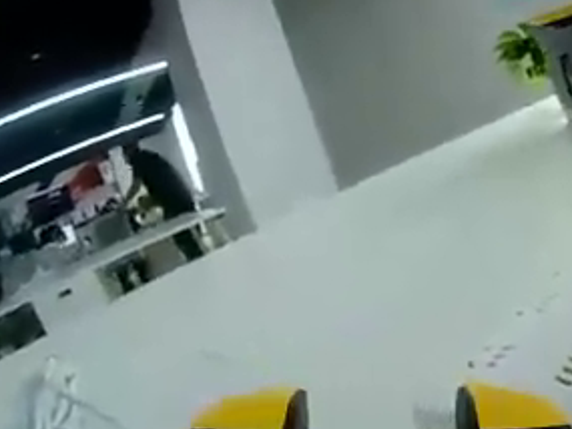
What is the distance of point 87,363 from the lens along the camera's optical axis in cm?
49.7

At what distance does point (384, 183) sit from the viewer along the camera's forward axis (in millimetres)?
972

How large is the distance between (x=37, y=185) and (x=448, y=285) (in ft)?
16.732

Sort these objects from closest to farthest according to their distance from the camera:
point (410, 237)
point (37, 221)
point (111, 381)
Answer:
point (111, 381)
point (410, 237)
point (37, 221)

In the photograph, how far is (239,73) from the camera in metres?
2.712

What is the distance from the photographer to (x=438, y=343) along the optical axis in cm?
25.5

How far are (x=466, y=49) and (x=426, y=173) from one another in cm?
201.9

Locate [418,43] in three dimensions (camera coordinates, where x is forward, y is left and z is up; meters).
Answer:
(2.712, -0.899, 1.213)

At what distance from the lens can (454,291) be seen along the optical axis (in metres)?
0.314

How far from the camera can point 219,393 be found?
307 mm

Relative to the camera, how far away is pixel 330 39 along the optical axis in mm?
3428

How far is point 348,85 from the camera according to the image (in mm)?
3467

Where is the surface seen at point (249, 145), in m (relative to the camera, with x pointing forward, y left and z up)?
(2.749, 0.242, 0.446)

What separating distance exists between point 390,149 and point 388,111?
32.4 centimetres

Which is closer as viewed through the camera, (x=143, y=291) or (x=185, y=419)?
(x=185, y=419)

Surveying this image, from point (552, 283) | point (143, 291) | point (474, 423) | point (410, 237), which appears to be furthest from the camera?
point (143, 291)

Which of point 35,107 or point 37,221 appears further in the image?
point 37,221

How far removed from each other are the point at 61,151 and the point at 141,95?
122.4 centimetres

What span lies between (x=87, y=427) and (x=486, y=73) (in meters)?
2.735

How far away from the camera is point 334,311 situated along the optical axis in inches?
14.88

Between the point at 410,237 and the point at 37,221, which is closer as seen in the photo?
the point at 410,237

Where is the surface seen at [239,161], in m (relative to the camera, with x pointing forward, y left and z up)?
(2.712, 0.301, 0.336)

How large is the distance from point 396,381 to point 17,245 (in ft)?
16.642
